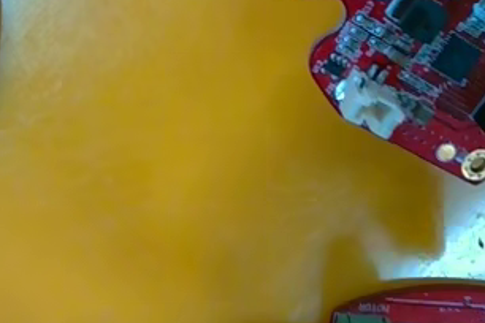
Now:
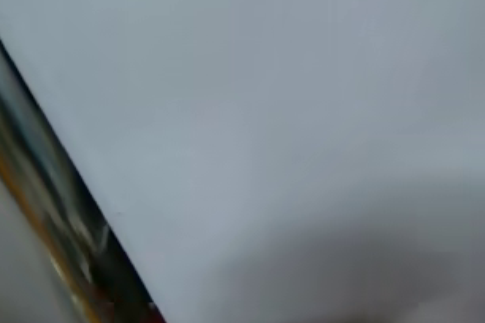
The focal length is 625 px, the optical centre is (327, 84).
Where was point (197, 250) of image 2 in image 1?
out of view
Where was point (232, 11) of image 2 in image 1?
out of view
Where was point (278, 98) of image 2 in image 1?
out of view
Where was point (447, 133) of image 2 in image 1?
out of view
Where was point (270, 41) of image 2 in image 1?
out of view
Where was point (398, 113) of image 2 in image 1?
out of view
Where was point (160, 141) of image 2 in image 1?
out of view
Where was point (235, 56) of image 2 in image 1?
out of view
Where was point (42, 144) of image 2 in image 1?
out of view
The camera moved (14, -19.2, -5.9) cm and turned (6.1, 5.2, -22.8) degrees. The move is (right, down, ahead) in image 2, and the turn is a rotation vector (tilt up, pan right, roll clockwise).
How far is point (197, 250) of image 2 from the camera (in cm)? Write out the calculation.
In image 1: out of view, so can't triangulate
Depth ≈ 12.1 cm
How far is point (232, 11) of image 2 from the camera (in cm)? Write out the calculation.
In image 1: out of view, so can't triangulate
Depth ≈ 10.9 cm
